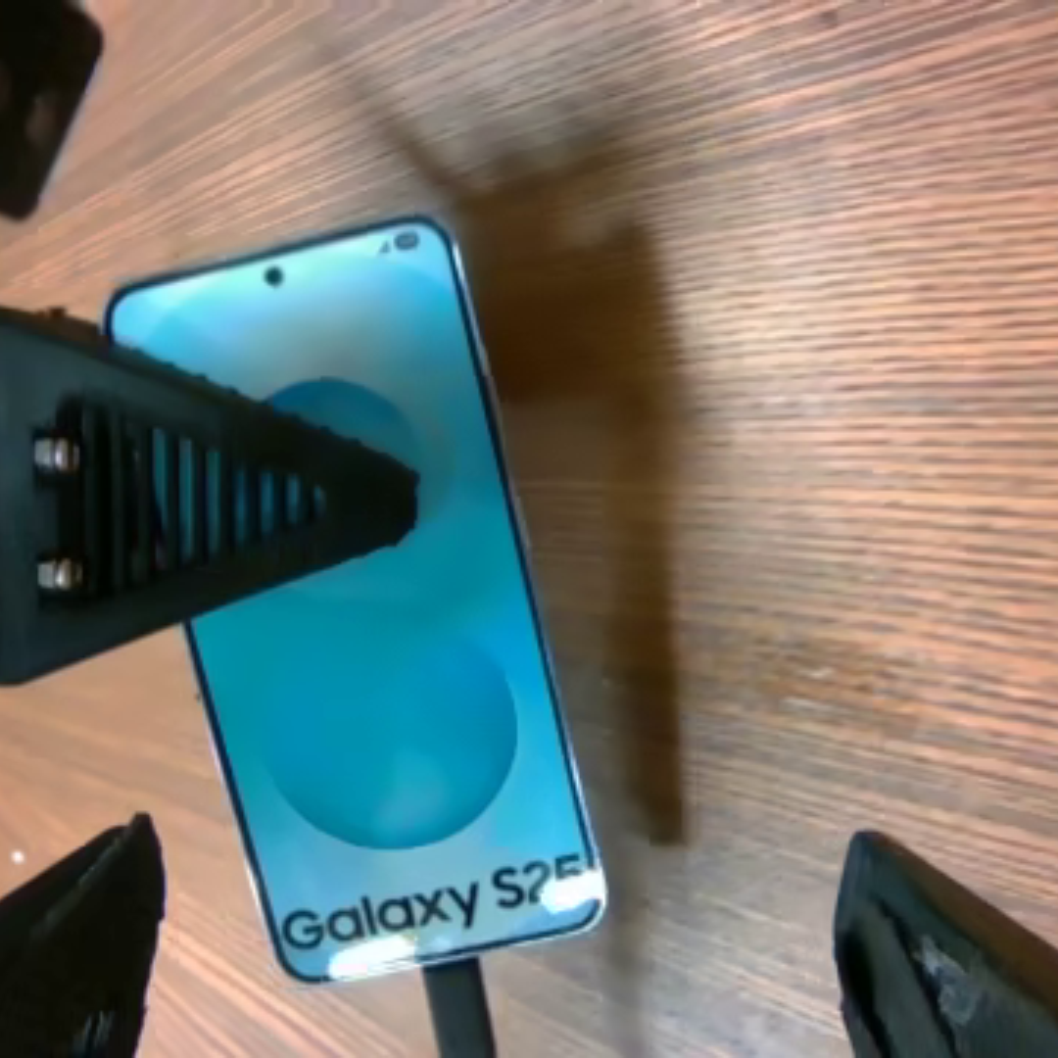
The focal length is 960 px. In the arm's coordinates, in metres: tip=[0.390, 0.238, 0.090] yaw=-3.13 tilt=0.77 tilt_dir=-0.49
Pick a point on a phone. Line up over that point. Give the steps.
Phone: pixel (407, 706)
Where the gripper would land: (867, 682)
Error right in the picture ≈ -0.074 m
Error up in the picture ≈ -0.009 m
Picture right, in the arm's axes = (cos(yaw), sin(yaw)) = (cos(-3.13), sin(-3.13)) = (-1.000, -0.012)
Picture up, in the arm's axes = (-sin(yaw), cos(yaw)) = (0.012, -1.000)
Move = error right × picture right + error up × picture up = -0.074 × (-1.000, -0.012) + (-0.009) × (0.012, -1.000) = (0.074, 0.010) m
Goal = tip + move = (0.390, 0.238) + (0.074, 0.010) = (0.464, 0.248) m
Distance to move = √(0.074² + 0.010²) = 0.075 m
Lined up before moving (within 0.02 m)? 0.075 ≥ 0.02, so no
